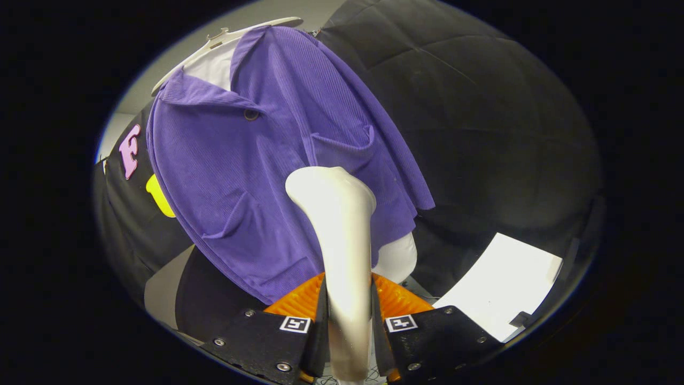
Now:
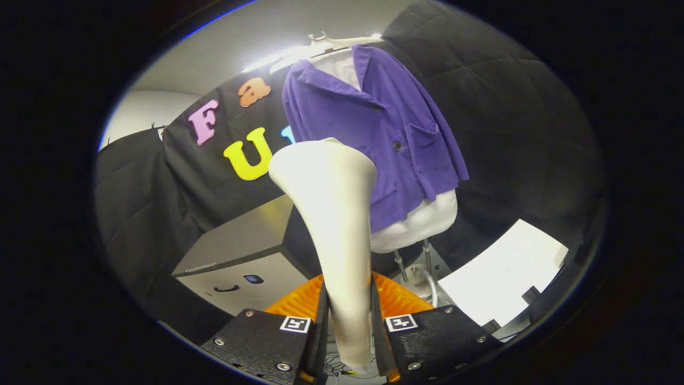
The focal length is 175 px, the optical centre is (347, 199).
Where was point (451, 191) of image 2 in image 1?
[406, 236]
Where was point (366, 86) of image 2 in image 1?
[240, 81]
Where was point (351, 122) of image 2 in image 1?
[212, 149]
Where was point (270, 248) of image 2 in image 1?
out of view
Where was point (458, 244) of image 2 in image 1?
[423, 259]
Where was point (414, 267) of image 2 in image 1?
hidden
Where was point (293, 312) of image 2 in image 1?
on the gripper
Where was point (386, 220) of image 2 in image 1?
hidden
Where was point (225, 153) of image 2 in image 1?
[147, 187]
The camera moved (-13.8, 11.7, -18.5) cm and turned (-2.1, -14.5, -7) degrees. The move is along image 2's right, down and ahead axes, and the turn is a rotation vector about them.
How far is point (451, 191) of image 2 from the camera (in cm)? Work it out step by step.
Match in image 1: (406, 236)
Lens distortion: too large to triangulate
Depth by eye ≈ 45.9 cm
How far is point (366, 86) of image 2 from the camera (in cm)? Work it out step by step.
Match in image 1: (240, 81)
Lens distortion: too large to triangulate
Depth by eye ≈ 36.8 cm
